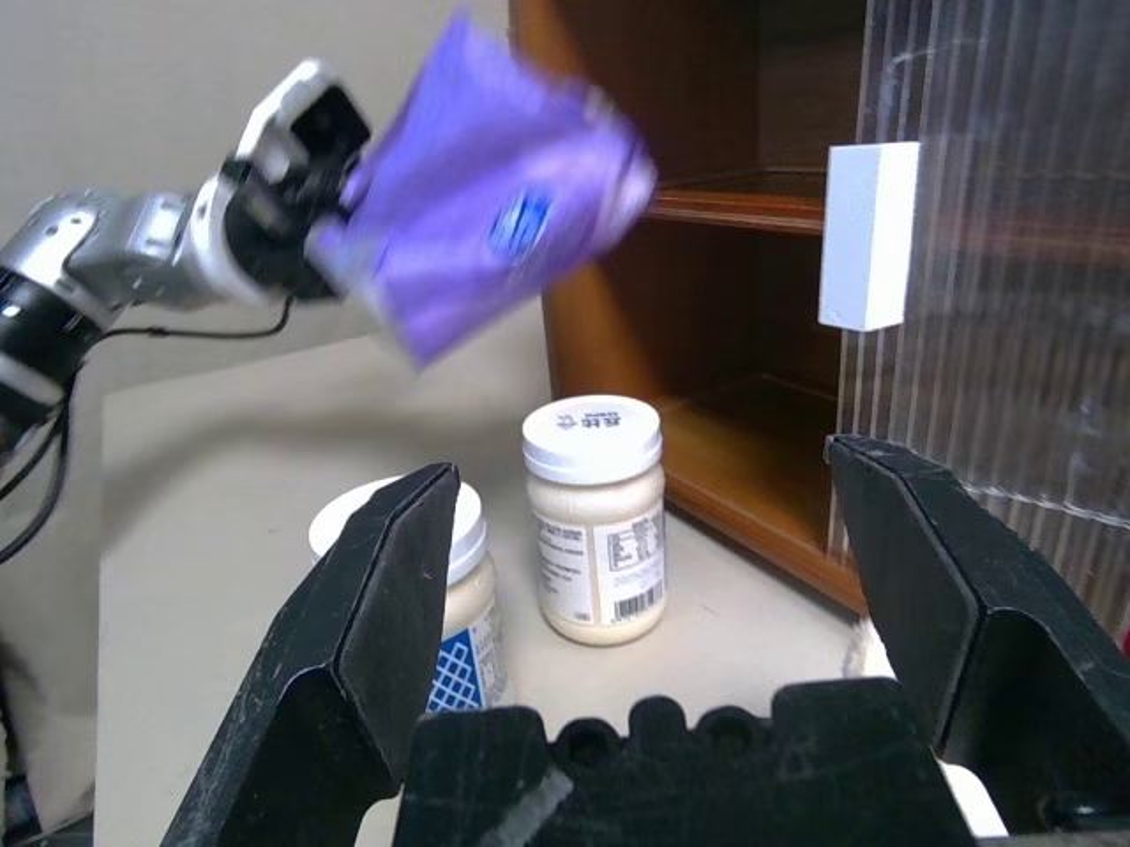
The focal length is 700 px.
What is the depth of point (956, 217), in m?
0.198
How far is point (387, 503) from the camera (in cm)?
9.2
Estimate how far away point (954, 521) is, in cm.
7.8
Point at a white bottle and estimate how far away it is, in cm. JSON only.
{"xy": [594, 449], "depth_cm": 24.6}
